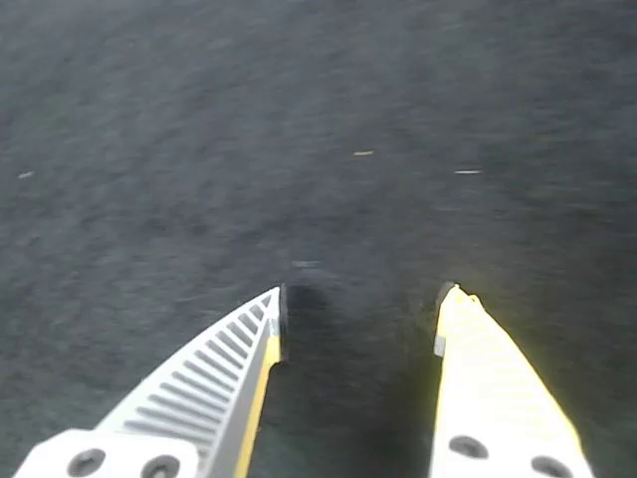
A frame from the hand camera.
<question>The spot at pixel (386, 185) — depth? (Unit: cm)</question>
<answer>Roughly 15.4 cm from the viewpoint.</answer>
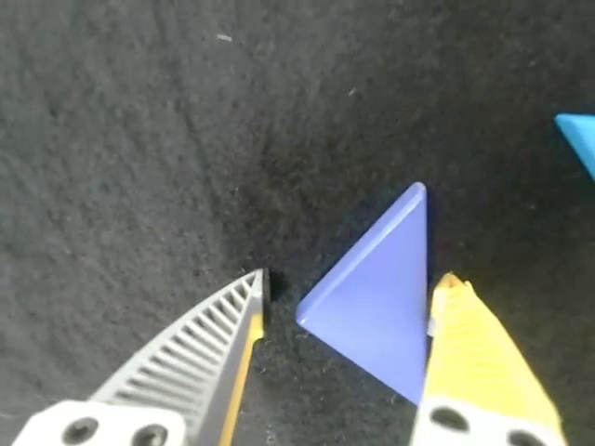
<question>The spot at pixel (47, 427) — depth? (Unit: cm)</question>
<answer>Roughly 6.9 cm from the viewpoint.</answer>
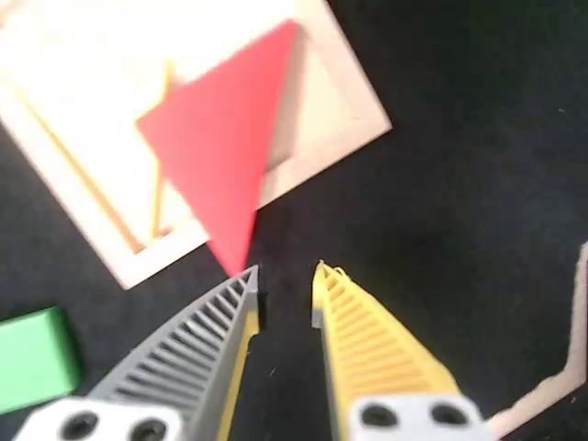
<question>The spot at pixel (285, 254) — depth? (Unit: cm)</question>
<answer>Roughly 17.6 cm from the viewpoint.</answer>
